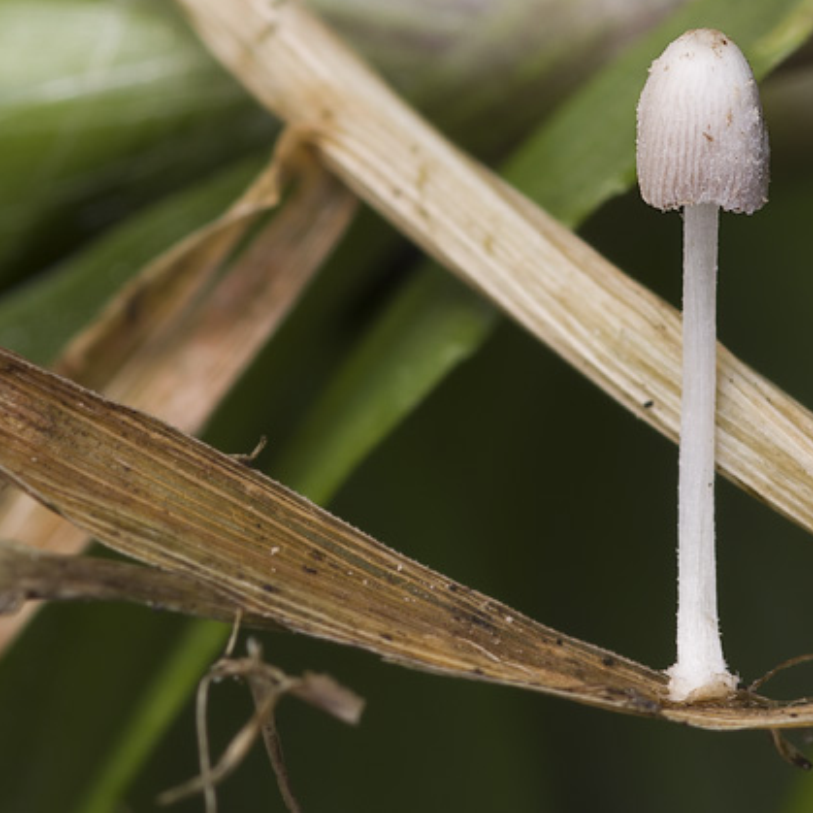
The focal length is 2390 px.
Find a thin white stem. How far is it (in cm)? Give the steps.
Location: (697, 466)
Opposite edges: (697, 206), (697, 695)
Apparent size = 695 - 206 = 489 px
Actual size ≈ 1.6 cm
Distance from the camera = focal length * actual size / apparent size = 2390 * 1.6 / 489 = 7.8 cm
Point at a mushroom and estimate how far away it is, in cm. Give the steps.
Location: (697, 183)
Opposite edges: (697, 695), (703, 32)
Apparent size = sqrt((703 - 697)^2 + (695 - 32)^2) = 663 px
Actual size ≈ 2.0 cm
Distance from the camera = focal length * actual size / apparent size = 2390 * 2.0 / 663 = 7.2 cm
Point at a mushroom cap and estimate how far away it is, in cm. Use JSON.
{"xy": [703, 129], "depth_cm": 7.0}
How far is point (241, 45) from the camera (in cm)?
9.4
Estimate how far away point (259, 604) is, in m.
0.08
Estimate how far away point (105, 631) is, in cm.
10.0
